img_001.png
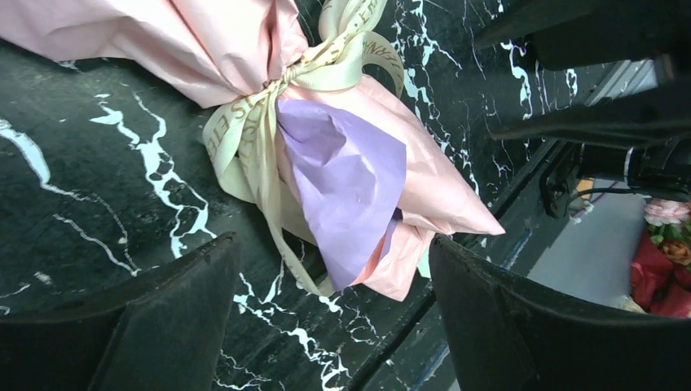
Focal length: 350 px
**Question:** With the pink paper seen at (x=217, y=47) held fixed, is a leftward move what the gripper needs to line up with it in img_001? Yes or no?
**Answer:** yes

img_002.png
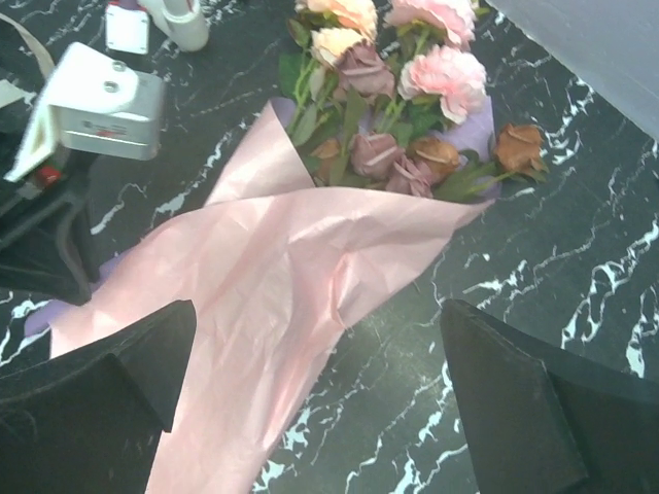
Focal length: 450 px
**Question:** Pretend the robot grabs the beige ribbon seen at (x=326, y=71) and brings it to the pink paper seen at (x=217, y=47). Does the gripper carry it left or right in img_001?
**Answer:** left

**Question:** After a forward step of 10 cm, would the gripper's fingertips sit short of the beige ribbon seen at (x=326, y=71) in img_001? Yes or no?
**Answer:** no

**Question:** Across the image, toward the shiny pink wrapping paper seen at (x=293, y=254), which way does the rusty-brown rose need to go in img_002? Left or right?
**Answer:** left

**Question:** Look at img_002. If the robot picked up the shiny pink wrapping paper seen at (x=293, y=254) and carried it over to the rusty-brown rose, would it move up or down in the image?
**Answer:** up

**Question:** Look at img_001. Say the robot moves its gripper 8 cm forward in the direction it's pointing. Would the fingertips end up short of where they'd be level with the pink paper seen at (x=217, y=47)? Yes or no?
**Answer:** no

